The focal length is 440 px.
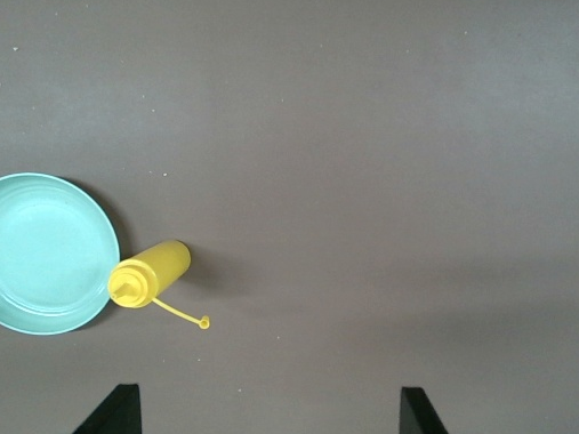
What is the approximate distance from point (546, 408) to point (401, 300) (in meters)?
0.256

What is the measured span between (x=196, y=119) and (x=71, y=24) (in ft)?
0.589

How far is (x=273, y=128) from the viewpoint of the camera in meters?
0.540

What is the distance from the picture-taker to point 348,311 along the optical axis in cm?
56.3

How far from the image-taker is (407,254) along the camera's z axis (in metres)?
0.554

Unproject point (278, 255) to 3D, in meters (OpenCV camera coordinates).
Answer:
(-0.014, 0.048, 0.556)

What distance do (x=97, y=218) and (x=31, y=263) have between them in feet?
0.351

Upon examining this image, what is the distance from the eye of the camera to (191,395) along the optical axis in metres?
0.580

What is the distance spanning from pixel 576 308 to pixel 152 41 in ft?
2.066

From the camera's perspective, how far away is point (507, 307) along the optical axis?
0.561 meters

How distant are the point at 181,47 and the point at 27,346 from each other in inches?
16.83

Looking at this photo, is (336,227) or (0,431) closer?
(336,227)

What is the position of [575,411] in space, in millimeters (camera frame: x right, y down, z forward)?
(390, 266, 575)

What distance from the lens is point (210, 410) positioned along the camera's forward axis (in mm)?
582

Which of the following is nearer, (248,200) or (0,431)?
(248,200)

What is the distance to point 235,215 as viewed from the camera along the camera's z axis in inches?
21.71

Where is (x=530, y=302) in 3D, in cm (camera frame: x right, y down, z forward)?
(31.5, 11.1, 56.0)

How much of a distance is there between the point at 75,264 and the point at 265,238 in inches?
9.38

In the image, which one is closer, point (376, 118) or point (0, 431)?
point (376, 118)

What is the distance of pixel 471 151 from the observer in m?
0.540

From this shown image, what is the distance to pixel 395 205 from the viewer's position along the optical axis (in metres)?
0.548
